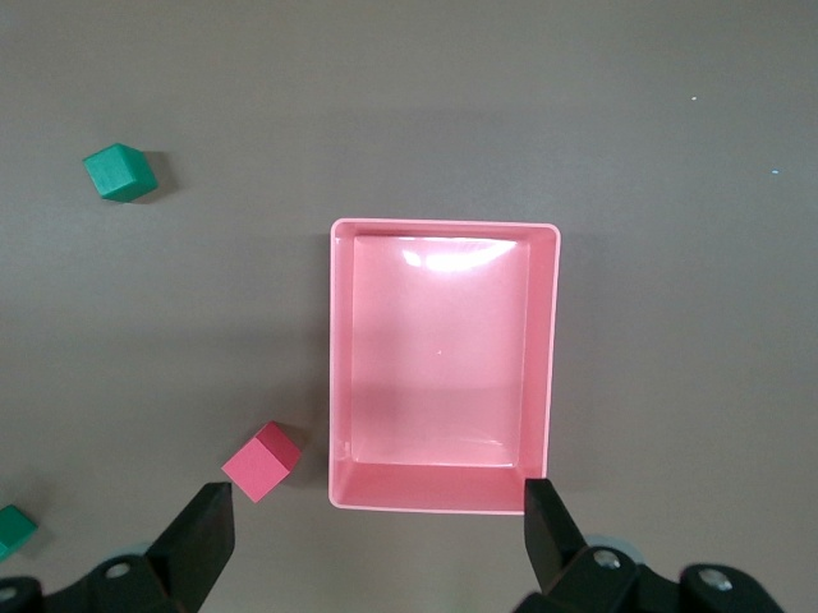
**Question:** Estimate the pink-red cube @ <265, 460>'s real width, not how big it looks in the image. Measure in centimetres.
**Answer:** 8.1 cm

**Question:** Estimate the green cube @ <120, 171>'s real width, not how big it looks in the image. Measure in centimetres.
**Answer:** 6.4 cm

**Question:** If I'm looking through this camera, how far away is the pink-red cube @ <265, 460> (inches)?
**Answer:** 23.2 in

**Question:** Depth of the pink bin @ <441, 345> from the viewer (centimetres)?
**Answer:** 62.9 cm

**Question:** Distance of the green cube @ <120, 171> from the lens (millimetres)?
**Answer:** 565 mm

